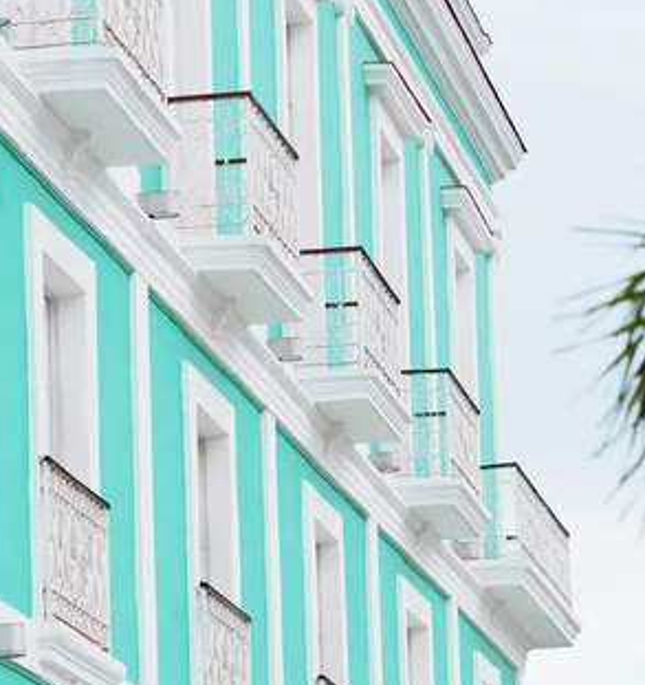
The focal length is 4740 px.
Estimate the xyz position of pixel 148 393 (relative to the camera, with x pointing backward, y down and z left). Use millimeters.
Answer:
(-27497, 294, 1008)

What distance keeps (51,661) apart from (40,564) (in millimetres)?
531

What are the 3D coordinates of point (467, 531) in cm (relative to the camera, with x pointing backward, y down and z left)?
(-3720, 149, -114)

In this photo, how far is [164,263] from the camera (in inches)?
1106

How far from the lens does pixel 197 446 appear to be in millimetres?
29259

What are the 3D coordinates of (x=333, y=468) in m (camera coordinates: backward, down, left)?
(-33.74, 0.89, -0.08)

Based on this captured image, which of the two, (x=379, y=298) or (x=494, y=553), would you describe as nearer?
(x=379, y=298)

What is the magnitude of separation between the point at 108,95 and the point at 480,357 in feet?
57.9

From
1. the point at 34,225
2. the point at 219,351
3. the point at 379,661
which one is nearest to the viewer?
the point at 34,225

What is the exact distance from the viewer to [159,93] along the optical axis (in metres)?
25.8

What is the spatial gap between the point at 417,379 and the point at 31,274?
12.4 m

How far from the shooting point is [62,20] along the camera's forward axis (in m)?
24.5

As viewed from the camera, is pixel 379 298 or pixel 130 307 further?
pixel 379 298

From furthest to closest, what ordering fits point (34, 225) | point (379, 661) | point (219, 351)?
point (379, 661), point (219, 351), point (34, 225)

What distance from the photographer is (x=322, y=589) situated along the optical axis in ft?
111

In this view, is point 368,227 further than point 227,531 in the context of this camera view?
Yes

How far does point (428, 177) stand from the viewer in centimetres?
3987

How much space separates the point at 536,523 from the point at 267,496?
10850 millimetres

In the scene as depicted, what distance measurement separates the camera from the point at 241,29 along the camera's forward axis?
103ft

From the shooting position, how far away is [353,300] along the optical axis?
32.5 meters

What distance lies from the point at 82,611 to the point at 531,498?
663 inches

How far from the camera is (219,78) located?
30698 millimetres

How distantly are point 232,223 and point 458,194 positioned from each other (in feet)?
39.8
